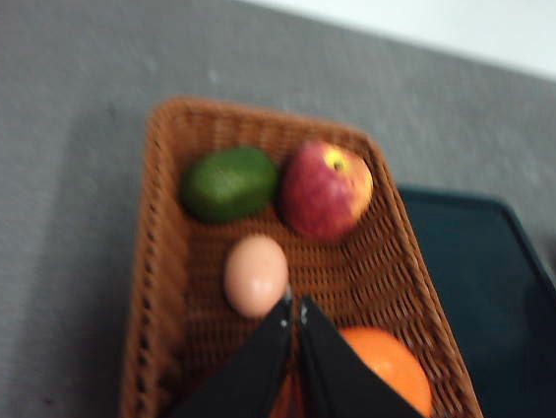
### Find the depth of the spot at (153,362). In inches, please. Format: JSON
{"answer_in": 8.8}

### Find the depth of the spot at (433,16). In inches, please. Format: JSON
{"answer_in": 26.7}

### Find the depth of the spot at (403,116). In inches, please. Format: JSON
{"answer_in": 22.0}

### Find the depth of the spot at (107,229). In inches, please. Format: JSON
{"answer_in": 13.3}

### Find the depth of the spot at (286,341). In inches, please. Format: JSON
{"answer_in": 4.0}

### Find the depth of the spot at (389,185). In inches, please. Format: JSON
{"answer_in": 14.4}

